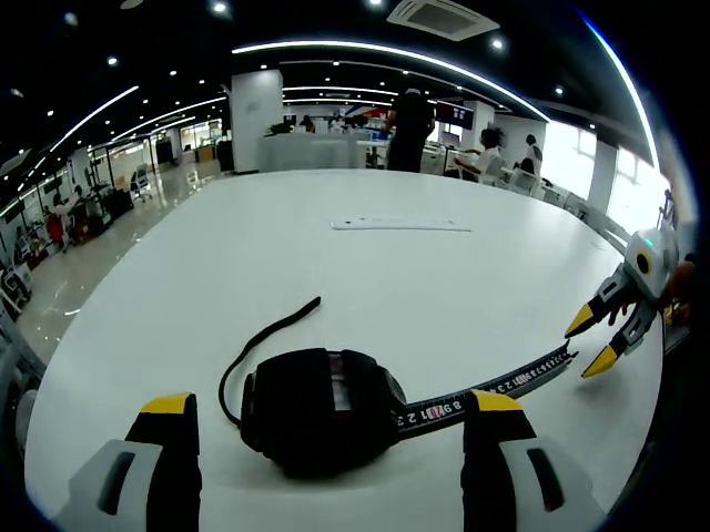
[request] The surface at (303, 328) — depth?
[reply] 22.6 cm.
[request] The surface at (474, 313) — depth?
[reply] 24.2 cm.
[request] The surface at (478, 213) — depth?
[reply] 52.7 cm.
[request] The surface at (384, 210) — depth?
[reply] 48.6 cm.
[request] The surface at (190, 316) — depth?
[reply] 23.0 cm.
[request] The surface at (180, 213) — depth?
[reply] 52.4 cm.
